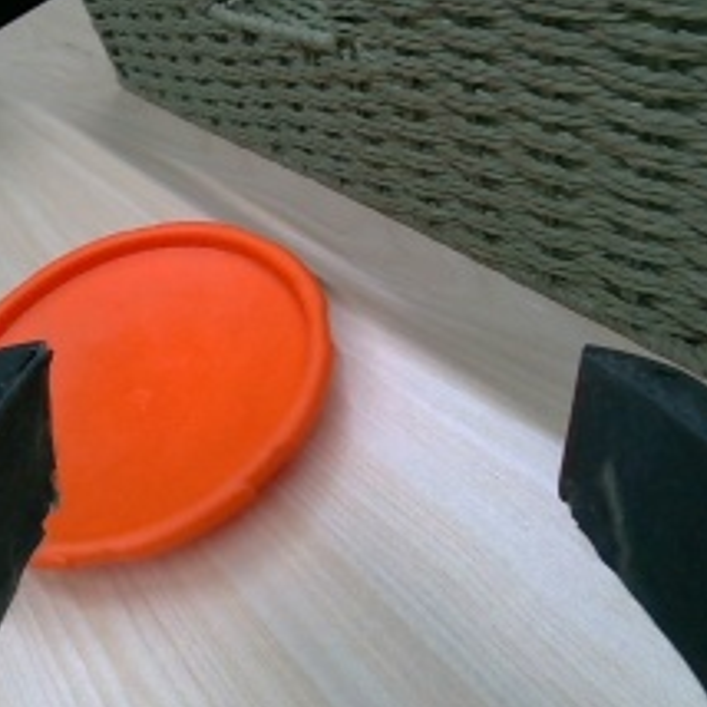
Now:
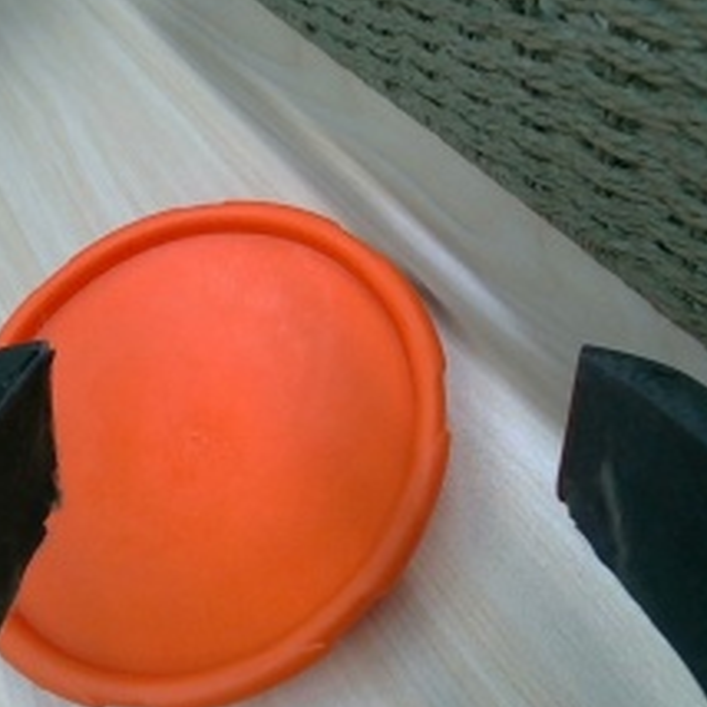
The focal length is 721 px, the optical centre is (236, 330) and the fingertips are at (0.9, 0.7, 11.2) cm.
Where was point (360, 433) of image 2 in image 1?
[267, 362]
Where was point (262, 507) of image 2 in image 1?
[193, 427]
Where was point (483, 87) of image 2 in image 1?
[334, 123]
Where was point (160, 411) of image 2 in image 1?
[108, 379]
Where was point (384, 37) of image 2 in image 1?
[267, 110]
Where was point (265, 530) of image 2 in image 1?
[198, 441]
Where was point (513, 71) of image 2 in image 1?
[349, 102]
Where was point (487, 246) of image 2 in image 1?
[352, 240]
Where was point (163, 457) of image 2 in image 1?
[114, 410]
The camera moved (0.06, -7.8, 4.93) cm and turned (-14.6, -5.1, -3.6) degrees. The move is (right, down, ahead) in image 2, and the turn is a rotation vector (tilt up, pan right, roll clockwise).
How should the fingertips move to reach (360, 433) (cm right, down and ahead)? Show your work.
In image 1: (267, 362)
Lens distortion: small
With the camera's turn undone = (267, 362) rotated by (14.6, 5.1, 3.6) degrees = (337, 180)
Parallax in y = 180 − 433 = -253 px
Pixels from centre = 180 − 330 = -150 px
Depth = (focal length × move down − pixels from centre × move ahead) / parallax = (721 × (-7.8) − (-150) × 4.93) / (-253) = (-5623.8 − (-739.5)) / (-253) = -4884.3 / (-253) = 19.3 cm
Right of the camera = (x − centre x) × depth / focal length = (360 − 236) × 19.3 / 721 = 3.3 cm
Down from the camera = (y − centre y) × depth / focal length = (433 − 330) × 19.3 / 721 = 2.8 cm
From the fingertips = (right, down, depth) − fingertips = (3.3, 2.8, 19.3) − (0.9, 0.7, 11.2) = (2.4, 2.1, 8.1) cm
Would the fingertips close on that exact spot? no
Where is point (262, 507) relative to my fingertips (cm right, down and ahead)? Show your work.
In image 1: (193, 427)
Lens distortion: small
With the camera's turn undone = (193, 427) rotated by (14.6, 5.1, 3.6) degrees = (257, 241)
Parallax in y = 241 − 507 = -266 px
Pixels from centre = 241 − 330 = -89 px
Depth = (focal length × move down − pixels from centre × move ahead) / parallax = (721 × (-7.8) − (-89) × 4.93) / (-266) = (-5623.8 − (-438.77)) / (-266) = -5185.03 / (-266) = 19.5 cm
Right of the camera = (x − centre x) × depth / focal length = (262 − 236) × 19.5 / 721 = 0.7 cm
Down from the camera = (y − centre y) × depth / focal length = (507 − 330) × 19.5 / 721 = 4.8 cm
From the fingertips = (right, down, depth) − fingertips = (0.7, 4.8, 19.5) − (0.9, 0.7, 11.2) = (-0.2, 4.1, 8.3) cm
Would the fingertips close on that exact spot? no
